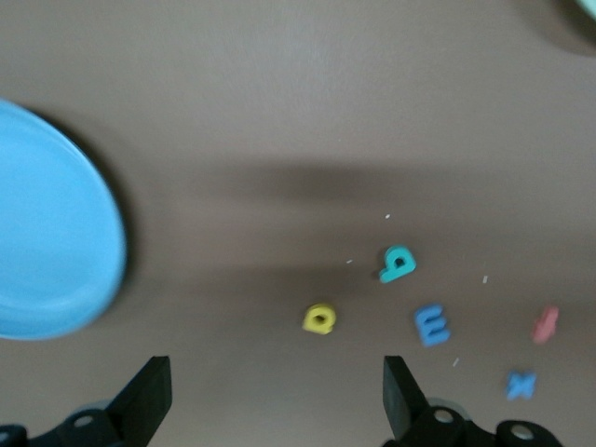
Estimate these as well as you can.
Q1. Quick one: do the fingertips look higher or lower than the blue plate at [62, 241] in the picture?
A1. lower

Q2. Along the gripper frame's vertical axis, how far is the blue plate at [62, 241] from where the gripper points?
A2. up by 0.038 meters

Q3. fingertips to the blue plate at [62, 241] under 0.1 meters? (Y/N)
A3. N

